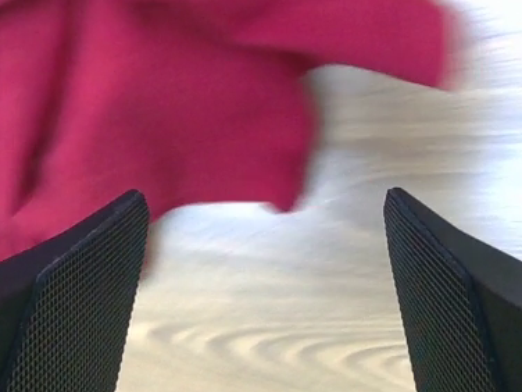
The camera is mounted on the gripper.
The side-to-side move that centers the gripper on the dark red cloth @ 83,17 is 7.2 centimetres left.
